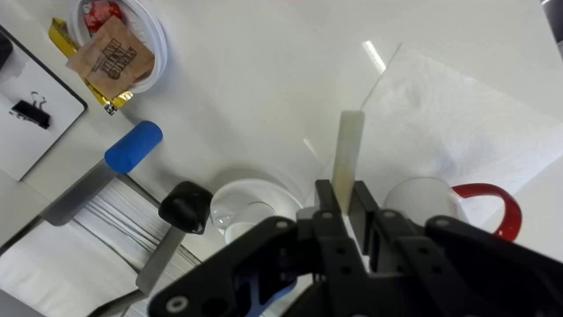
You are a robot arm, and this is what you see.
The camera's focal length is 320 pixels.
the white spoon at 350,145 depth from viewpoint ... 0.148 m.
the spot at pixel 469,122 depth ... 0.291 m.
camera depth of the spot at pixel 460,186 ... 0.312 m.
